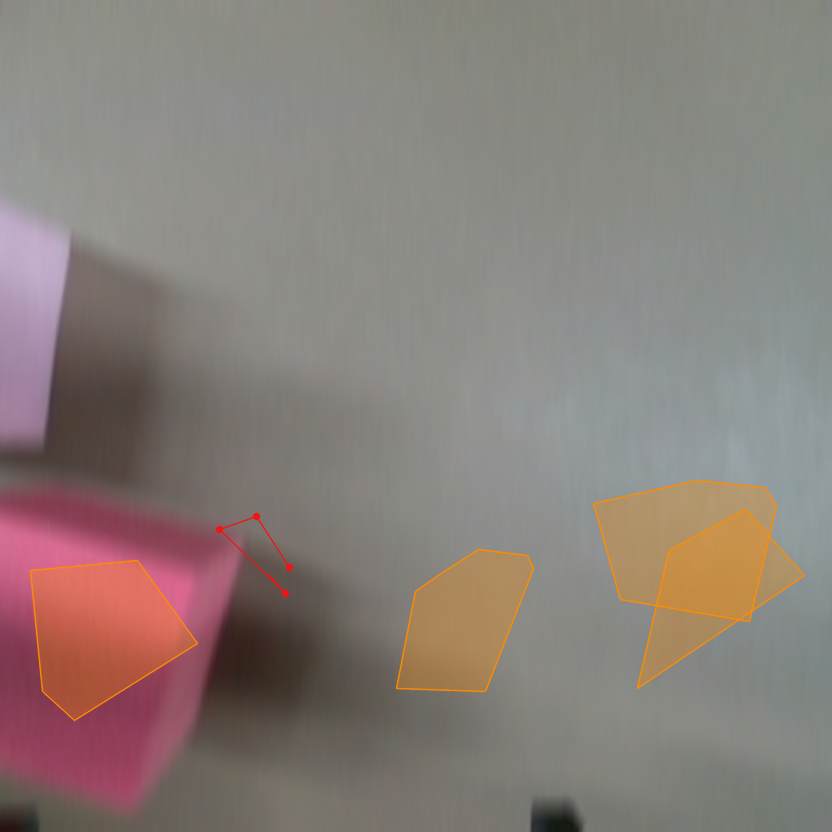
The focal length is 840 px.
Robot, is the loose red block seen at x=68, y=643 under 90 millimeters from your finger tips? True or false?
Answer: true
